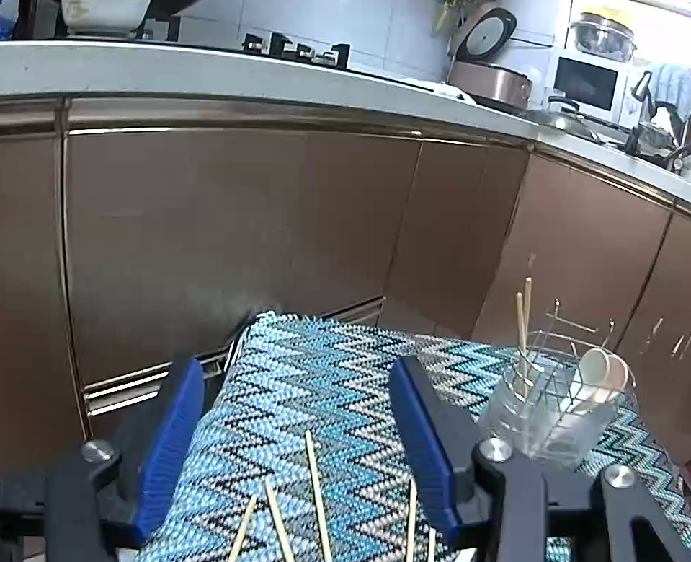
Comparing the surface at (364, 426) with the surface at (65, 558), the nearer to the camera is the surface at (65, 558).
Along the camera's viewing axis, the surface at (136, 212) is 40.5 cm out.
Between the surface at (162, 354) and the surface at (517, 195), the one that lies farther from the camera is the surface at (517, 195).
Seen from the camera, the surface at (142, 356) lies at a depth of 49.1 cm.
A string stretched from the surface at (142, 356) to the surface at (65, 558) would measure 48.4 cm.
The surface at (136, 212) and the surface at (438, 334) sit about 92.6 cm from each other.
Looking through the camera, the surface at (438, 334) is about 117.9 cm away.
